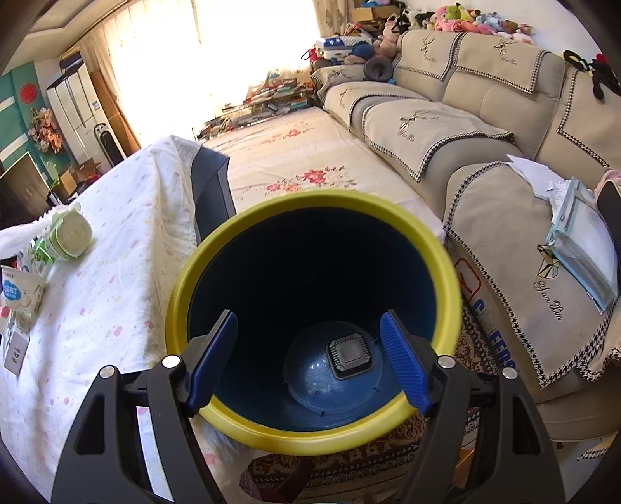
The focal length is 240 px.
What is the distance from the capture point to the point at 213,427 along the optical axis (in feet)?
0.392

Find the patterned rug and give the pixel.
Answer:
[392, 449]

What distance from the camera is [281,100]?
202.0cm

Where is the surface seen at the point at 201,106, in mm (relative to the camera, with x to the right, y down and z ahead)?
(-1190, -1635, 2099)

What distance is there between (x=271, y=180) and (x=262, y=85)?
1719mm

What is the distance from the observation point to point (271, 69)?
2010 mm

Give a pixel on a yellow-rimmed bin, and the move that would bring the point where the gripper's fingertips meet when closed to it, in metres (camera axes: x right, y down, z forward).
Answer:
[310,438], offset (0.000, 0.064, -0.028)

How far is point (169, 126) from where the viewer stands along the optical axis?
2.105m

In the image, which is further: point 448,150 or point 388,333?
point 448,150

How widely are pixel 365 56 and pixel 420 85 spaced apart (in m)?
0.641

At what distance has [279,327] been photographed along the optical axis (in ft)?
1.036

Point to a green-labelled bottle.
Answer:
[64,236]

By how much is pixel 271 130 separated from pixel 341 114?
0.669 m

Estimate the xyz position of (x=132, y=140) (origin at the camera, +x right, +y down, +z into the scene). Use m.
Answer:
(-1.975, -1.269, 1.927)

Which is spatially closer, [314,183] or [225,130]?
[314,183]

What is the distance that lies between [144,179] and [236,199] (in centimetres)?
91.5

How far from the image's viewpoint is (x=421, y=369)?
0.230 feet

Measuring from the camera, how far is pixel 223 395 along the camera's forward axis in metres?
0.150

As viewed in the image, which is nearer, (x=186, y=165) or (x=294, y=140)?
(x=186, y=165)

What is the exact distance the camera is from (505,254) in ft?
1.477
